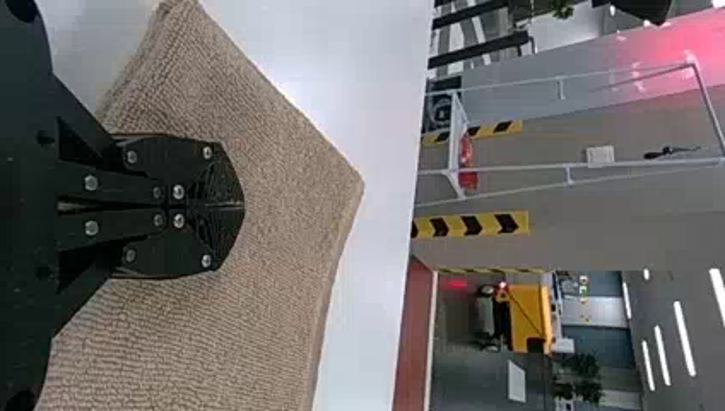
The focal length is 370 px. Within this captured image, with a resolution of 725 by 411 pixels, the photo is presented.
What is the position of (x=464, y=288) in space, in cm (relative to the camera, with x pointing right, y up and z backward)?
(100.9, -88.8, -389.5)

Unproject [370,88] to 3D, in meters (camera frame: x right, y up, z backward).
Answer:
(0.002, 0.120, -0.386)

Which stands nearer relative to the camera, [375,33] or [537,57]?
[375,33]

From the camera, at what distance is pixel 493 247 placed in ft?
7.50

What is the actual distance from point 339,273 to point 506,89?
7.894 ft

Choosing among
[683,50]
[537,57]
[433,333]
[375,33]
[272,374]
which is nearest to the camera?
[272,374]

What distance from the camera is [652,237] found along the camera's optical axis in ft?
6.16

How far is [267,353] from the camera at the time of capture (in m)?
0.23

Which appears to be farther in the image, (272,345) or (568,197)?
(568,197)

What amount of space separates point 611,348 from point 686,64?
12860 mm

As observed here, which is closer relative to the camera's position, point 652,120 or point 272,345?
point 272,345

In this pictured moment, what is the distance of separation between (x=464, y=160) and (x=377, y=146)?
1726 millimetres

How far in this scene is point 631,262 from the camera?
2205mm

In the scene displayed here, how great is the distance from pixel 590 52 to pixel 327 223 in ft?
8.53

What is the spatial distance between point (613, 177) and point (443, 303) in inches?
74.65

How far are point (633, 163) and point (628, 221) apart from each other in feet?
1.09

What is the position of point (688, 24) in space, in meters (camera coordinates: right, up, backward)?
(1.783, 0.996, -2.055)

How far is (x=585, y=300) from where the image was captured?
1226.4 centimetres

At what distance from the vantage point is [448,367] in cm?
322.8

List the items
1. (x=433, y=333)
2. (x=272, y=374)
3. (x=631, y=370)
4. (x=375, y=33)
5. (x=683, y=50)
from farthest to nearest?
(x=631, y=370), (x=433, y=333), (x=683, y=50), (x=375, y=33), (x=272, y=374)

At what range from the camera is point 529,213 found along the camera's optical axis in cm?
197.0

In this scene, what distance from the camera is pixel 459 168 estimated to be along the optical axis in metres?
1.85

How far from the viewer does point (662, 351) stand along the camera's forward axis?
7649 millimetres
